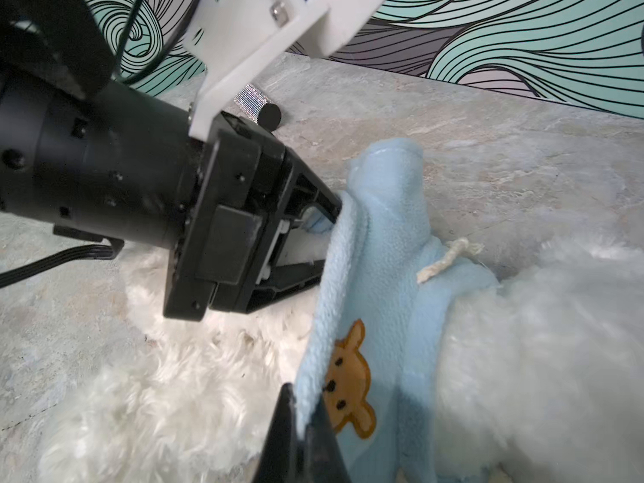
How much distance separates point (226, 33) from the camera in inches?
4.03

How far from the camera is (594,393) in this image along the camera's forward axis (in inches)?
4.07

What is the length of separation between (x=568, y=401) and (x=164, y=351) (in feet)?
0.573

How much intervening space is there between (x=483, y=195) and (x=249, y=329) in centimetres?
25.4

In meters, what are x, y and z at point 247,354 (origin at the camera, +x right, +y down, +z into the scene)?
(-0.036, 0.051, 0.138)

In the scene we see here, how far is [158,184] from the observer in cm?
9.7

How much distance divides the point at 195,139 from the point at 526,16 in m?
0.465

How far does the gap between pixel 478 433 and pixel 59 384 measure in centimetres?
28.6

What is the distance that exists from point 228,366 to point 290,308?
0.040 metres

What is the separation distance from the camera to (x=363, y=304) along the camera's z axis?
0.121 meters

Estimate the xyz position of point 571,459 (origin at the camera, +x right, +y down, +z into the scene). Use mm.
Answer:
(83, 68, 106)

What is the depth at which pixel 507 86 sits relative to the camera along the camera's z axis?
0.429 m

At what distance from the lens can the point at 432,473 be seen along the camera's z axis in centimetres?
10.9

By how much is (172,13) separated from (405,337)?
719 mm

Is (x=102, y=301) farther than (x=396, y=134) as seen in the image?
No

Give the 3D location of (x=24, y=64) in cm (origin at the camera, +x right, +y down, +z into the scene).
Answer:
(-8.9, -4.9, 7.8)

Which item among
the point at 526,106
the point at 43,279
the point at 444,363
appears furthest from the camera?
the point at 526,106

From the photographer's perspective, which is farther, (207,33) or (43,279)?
(43,279)

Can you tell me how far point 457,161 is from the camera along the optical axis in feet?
1.067

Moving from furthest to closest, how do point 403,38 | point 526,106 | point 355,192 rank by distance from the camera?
point 403,38
point 526,106
point 355,192

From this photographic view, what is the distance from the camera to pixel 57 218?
9.2 cm

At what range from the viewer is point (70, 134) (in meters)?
0.082

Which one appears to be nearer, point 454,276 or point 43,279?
point 454,276
